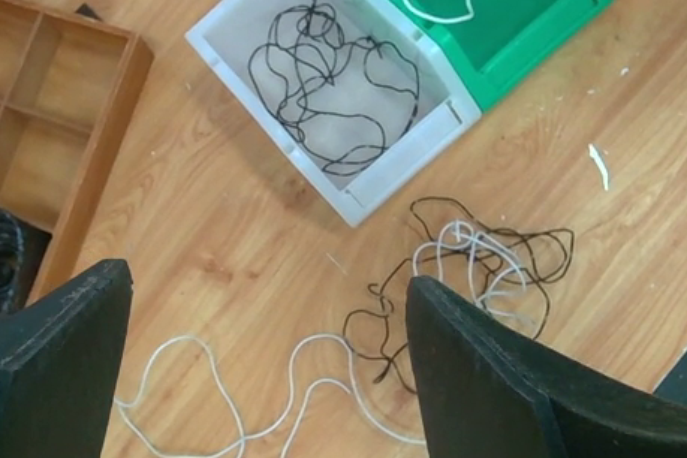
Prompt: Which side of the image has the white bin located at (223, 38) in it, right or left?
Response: Left.

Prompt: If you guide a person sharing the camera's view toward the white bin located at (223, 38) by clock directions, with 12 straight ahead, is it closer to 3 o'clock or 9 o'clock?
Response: 9 o'clock.

